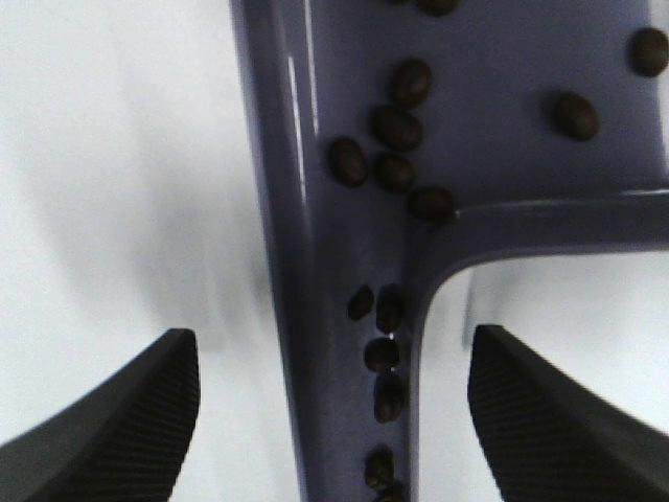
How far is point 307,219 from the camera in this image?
0.430ft

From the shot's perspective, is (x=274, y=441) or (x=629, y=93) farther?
(x=274, y=441)

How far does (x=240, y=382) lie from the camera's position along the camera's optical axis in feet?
0.513

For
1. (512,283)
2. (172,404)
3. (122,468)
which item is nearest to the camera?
(122,468)

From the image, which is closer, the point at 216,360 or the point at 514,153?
the point at 514,153

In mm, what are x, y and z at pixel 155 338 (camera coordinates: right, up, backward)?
(-52, -32, -151)

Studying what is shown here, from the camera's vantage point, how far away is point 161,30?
11.3 centimetres

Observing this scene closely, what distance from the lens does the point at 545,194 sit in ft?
0.409

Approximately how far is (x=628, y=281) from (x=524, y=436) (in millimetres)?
61

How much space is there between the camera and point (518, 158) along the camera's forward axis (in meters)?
0.121

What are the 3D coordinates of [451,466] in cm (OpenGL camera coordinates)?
(3.8, -7.6, -16.6)

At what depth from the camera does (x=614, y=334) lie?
0.140m

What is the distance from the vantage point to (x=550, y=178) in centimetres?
12.3

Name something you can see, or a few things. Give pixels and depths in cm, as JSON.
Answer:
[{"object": "purple dustpan", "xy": [491, 115], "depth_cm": 11.7}]

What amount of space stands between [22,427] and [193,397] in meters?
0.093

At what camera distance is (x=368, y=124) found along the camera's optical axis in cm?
12.0

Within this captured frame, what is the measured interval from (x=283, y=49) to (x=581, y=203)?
0.079 meters

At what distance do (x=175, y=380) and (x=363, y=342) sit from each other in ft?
0.191
